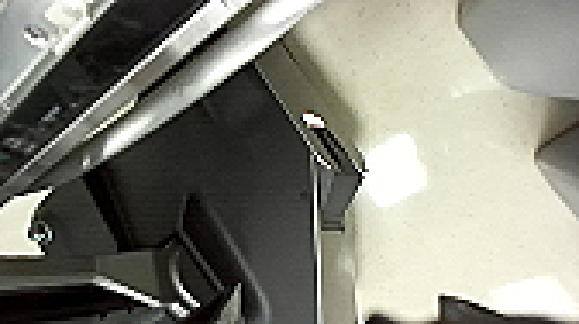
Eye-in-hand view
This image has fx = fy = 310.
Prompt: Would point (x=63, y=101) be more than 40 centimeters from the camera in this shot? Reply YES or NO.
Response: NO

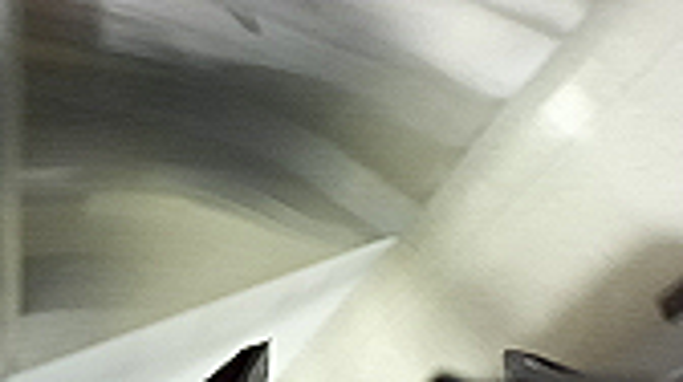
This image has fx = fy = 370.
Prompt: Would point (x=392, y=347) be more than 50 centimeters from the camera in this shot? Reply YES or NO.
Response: YES

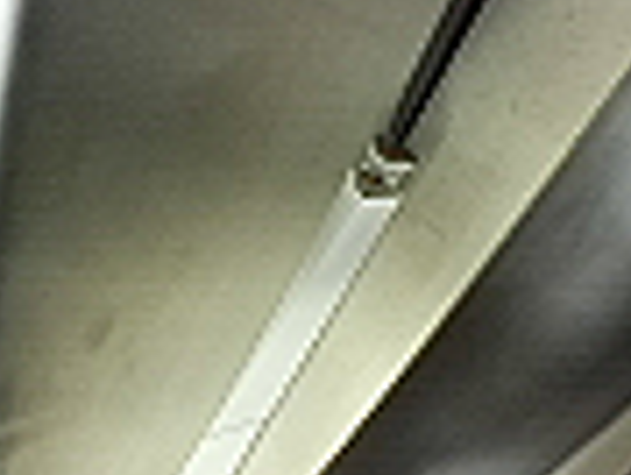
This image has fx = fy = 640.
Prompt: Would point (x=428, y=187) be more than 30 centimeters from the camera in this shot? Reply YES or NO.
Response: YES

